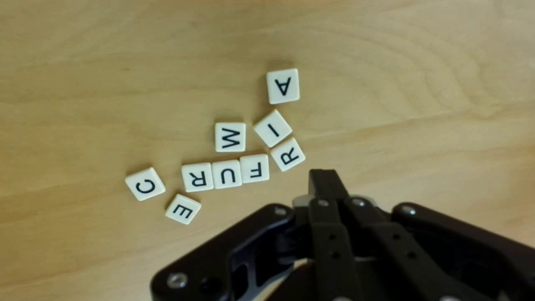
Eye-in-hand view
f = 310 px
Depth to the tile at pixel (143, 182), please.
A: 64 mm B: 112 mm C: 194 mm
C: 194 mm
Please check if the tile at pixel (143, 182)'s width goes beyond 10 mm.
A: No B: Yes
B: Yes
